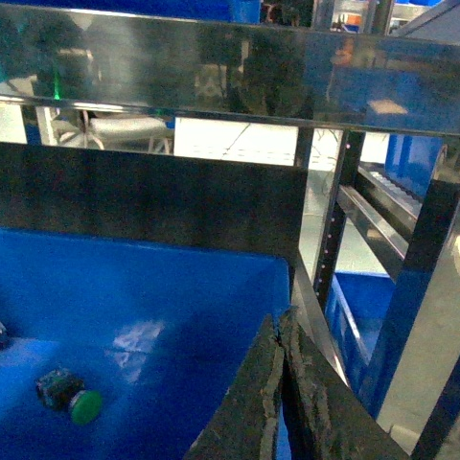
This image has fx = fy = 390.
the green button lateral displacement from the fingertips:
left by 18.3 centimetres
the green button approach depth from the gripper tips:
19.3 centimetres
